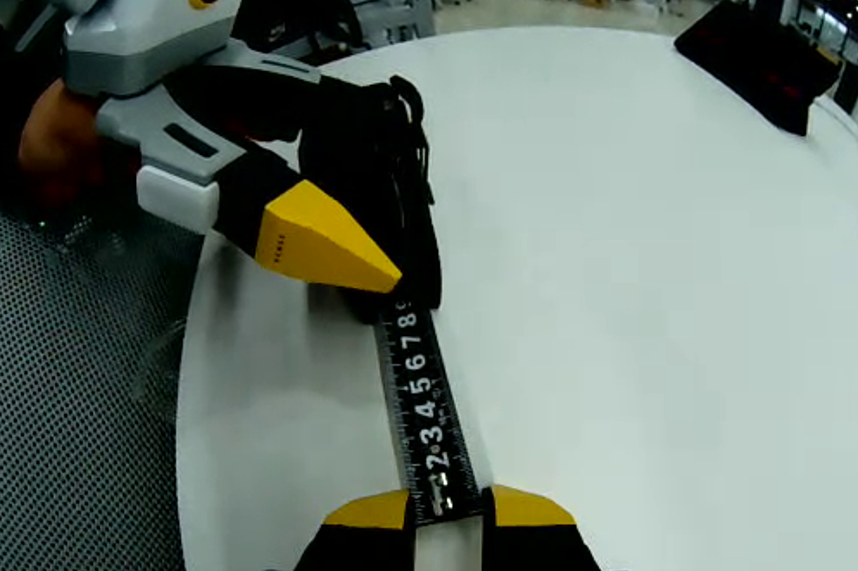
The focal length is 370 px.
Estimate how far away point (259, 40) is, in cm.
67.1
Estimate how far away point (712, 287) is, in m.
0.151
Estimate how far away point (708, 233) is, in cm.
16.6
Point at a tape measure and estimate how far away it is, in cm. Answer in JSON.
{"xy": [432, 451], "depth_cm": 11.2}
